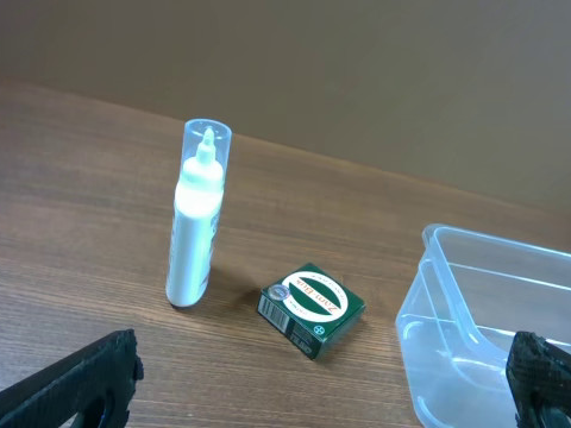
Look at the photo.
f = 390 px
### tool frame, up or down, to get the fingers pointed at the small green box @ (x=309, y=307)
down

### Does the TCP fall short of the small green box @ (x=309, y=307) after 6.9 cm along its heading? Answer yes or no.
yes

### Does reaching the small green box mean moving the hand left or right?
left

